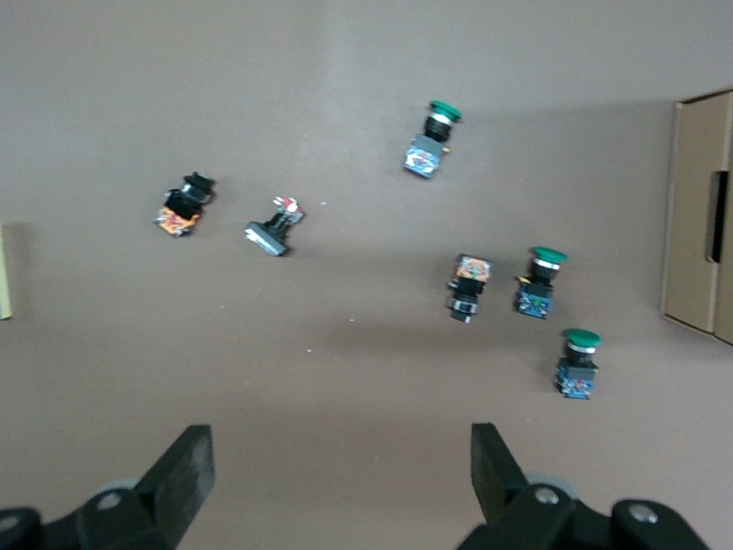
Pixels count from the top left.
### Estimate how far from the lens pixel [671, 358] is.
Roughly 21.0in from the viewpoint.

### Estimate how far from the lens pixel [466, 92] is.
Roughly 19.3in from the viewpoint.

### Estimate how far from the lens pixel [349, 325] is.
Roughly 21.6in from the viewpoint.

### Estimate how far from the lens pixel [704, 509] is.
Roughly 22.4in from the viewpoint.

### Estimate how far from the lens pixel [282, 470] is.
Roughly 23.3in from the viewpoint.

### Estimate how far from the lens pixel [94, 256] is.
Roughly 21.6in from the viewpoint.

